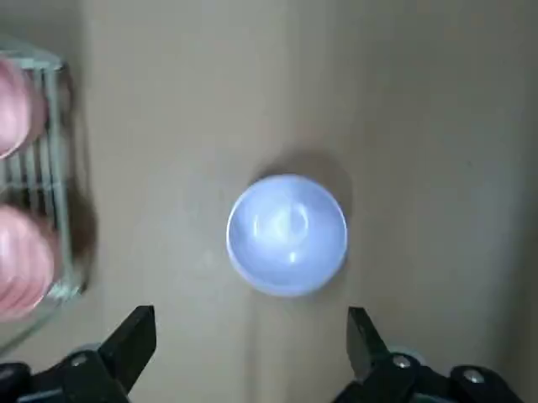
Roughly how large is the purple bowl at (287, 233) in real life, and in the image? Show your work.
Physical size ~ 14.2 cm
Edges: (226, 235), (347, 235)
Size in the image = 347 - 226 = 121 px
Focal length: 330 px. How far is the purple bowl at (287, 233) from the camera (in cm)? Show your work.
Distance from the camera = focal length * physical size / size in the image = 330 * 14.2 / 121 = 38.7 cm
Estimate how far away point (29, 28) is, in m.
0.40
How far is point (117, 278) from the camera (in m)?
0.45
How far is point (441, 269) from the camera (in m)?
0.43
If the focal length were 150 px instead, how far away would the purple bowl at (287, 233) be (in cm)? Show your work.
Distance from the camera = focal length * physical size / size in the image = 150 * 14.2 / 121 = 17.6 cm
